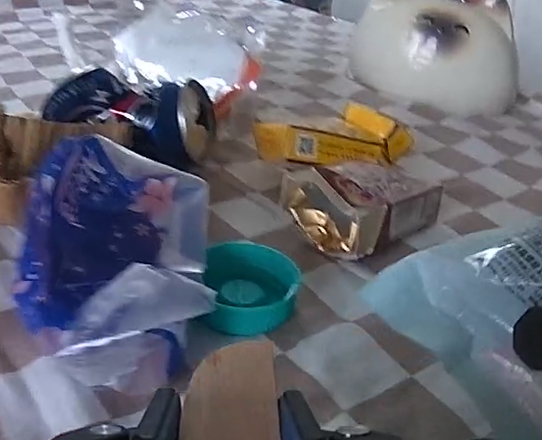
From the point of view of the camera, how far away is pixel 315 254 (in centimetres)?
30.6

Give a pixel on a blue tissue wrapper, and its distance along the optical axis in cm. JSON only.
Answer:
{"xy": [101, 231], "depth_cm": 24.2}

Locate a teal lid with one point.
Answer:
(252, 288)

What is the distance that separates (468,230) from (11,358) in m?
0.26

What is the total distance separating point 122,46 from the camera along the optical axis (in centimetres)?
42.8

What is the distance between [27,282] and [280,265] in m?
0.12

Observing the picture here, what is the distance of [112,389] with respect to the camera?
20.3 centimetres

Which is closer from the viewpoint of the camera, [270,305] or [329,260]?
[270,305]

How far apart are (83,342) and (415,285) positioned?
0.10 meters

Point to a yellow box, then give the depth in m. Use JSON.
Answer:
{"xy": [334, 142], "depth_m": 0.369}

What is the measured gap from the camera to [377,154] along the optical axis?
389 millimetres

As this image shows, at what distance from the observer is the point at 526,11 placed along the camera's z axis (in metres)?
1.17

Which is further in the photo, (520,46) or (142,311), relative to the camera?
(520,46)

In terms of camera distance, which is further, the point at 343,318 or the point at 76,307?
the point at 343,318

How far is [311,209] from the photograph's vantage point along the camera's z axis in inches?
12.23

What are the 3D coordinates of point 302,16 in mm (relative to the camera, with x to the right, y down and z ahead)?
(49, -303, 870)

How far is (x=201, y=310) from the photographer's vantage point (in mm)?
196

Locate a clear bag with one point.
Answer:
[187,52]

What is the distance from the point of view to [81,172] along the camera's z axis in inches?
9.66

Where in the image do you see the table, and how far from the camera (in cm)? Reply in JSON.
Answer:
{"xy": [517, 166], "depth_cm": 45.0}

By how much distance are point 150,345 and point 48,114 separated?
0.22 m

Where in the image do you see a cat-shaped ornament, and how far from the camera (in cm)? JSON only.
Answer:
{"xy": [432, 56], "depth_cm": 53.8}

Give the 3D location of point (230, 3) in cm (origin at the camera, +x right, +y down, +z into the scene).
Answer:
(-5.8, -33.4, 89.6)
